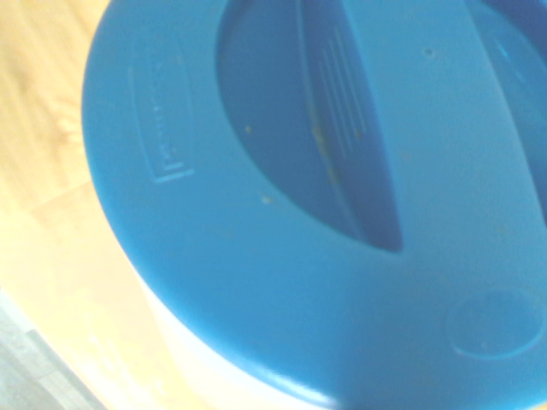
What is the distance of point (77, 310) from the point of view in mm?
420

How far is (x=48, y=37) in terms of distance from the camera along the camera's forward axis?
326mm

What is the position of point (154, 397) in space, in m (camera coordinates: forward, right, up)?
(0.476, -0.108, -0.175)

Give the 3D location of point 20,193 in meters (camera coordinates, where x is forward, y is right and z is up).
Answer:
(0.368, -0.178, 0.009)

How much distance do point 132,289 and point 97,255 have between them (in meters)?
0.040

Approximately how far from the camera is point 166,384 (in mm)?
471

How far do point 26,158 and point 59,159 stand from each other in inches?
0.82

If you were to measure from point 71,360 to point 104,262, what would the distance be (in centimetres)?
10.2

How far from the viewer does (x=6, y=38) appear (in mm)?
321

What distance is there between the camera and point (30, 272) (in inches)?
15.68

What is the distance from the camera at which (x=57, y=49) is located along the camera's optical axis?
1.084ft

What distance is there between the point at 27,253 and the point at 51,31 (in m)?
0.165

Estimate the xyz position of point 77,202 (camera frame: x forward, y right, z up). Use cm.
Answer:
(37.8, -14.2, 0.3)

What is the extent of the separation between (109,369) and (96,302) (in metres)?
0.070

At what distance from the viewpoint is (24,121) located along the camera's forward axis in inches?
13.66

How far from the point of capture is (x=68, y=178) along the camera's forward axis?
369 mm

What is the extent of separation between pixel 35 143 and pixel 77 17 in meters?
0.090

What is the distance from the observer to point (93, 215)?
38.5 cm
